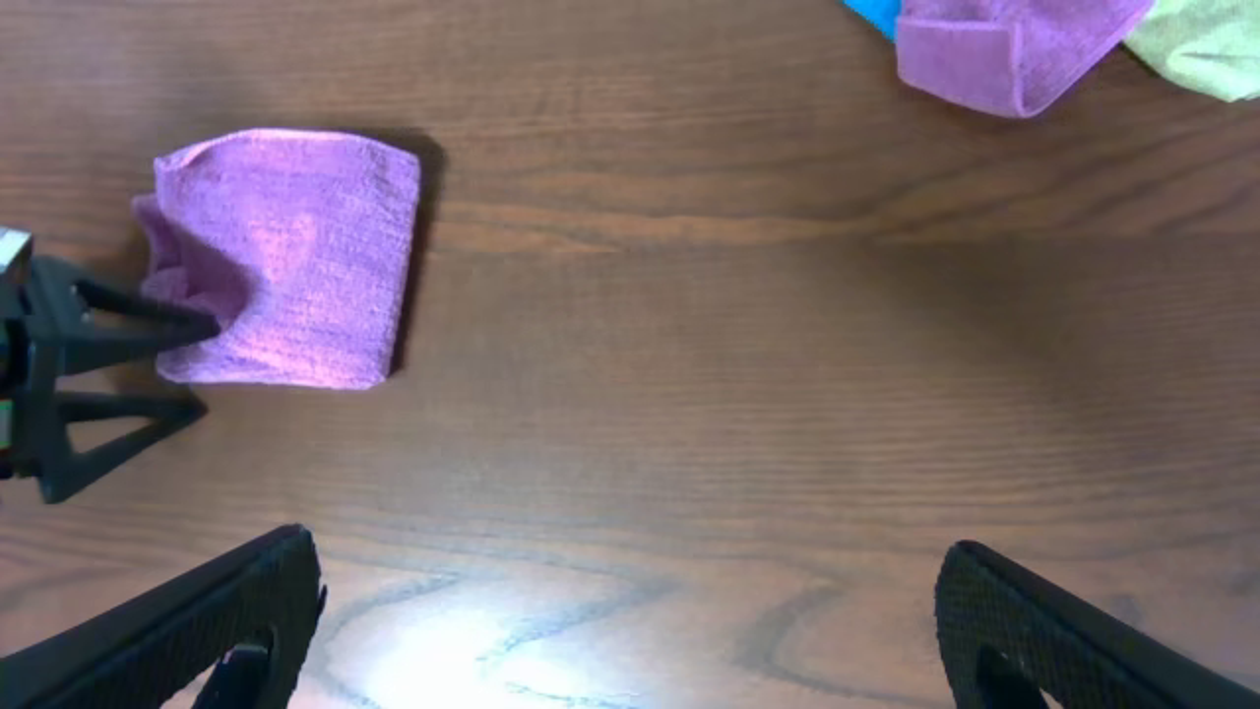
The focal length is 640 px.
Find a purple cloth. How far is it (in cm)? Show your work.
Pixel: (278, 215)
Edge pixels: (152, 252), (408, 263)
Apparent span = √((408 - 152)² + (263 - 252)²) = 256 px
Physical span ≈ 15.3 cm
Depth = focal length × physical span / apparent span = 640 × 15.3 / 256 = 38.2 cm
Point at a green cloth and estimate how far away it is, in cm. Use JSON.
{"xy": [1196, 38], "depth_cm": 32.3}
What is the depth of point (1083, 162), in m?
0.345
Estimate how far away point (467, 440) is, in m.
0.355
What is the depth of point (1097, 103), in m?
0.350
